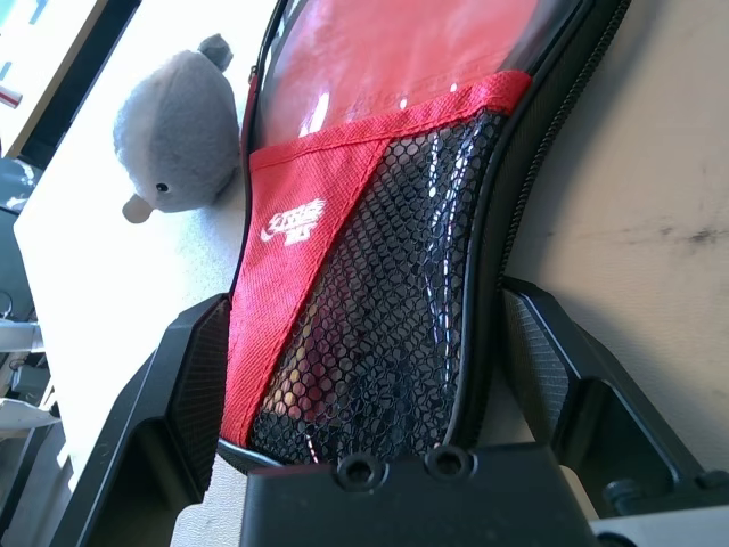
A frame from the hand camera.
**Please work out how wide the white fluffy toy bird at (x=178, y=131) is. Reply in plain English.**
The real width of the white fluffy toy bird at (x=178, y=131) is roughly 2.4 inches.

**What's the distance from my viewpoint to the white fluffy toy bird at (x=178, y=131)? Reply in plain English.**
In this image, the depth of the white fluffy toy bird at (x=178, y=131) is roughly 8.4 inches.

